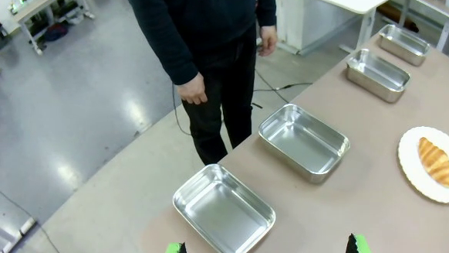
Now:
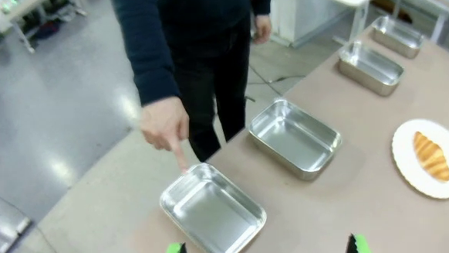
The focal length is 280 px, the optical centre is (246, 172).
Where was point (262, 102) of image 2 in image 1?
[269, 109]
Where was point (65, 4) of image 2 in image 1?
[74, 7]
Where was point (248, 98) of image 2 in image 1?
[255, 105]
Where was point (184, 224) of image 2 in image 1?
[196, 223]
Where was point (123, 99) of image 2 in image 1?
[131, 104]
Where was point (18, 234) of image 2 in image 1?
[22, 234]
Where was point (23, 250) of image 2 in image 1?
[27, 250]
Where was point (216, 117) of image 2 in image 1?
[222, 124]
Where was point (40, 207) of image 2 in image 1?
[45, 208]
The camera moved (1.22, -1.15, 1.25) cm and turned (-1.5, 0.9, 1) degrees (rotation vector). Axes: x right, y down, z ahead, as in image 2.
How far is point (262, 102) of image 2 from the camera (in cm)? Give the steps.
In image 1: (269, 109)
Lens distortion: small
With the camera's turn undone = (269, 109) rotated by (1.5, -0.9, -1) degrees = (264, 101)
Shift in x = 264 - 262 = 2 px, too small to triangulate
Depth by eye ≈ 188.6 cm
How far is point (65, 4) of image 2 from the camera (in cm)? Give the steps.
In image 1: (74, 7)
Lens distortion: too large to triangulate
Depth by eye ≈ 311.0 cm
